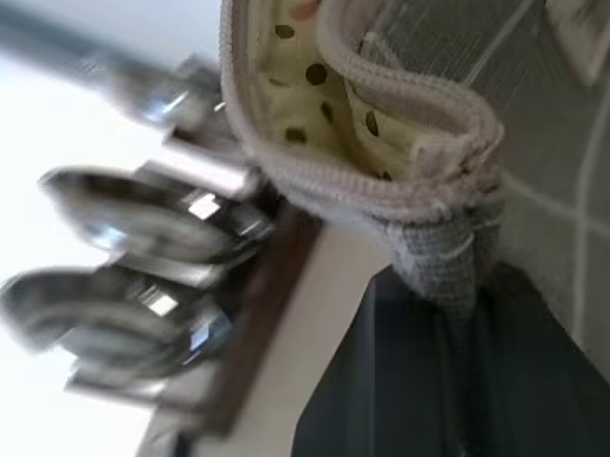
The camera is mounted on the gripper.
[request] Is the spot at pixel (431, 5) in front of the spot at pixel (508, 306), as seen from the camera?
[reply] No
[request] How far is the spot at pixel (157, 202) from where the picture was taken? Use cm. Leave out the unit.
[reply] 43.7
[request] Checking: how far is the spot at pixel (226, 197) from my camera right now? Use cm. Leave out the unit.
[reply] 43.1
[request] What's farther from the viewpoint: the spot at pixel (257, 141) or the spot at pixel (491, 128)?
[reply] spot at pixel (257, 141)
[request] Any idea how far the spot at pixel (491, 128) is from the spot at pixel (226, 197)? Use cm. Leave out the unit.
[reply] 36.9
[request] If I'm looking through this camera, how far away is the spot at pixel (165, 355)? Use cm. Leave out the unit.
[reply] 45.4
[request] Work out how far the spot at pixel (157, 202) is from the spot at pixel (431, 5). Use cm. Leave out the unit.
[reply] 35.1
